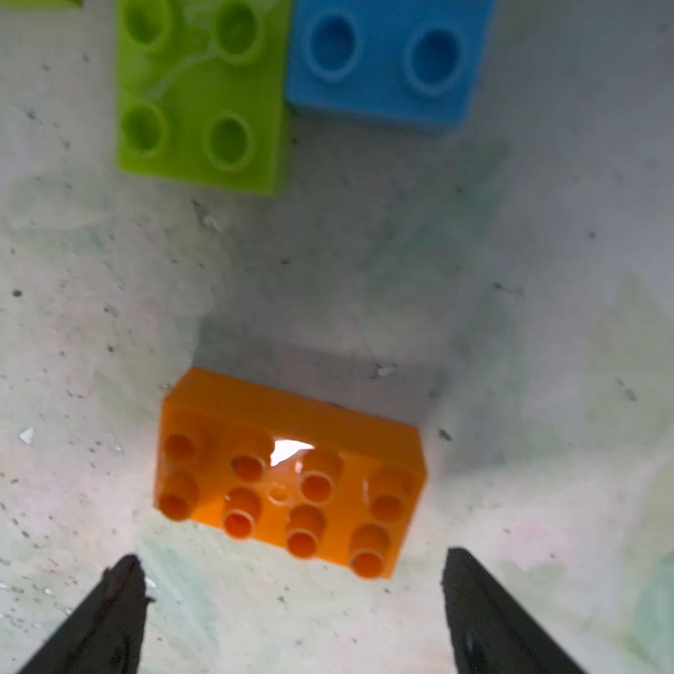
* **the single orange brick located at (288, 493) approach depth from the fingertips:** 11 millimeters
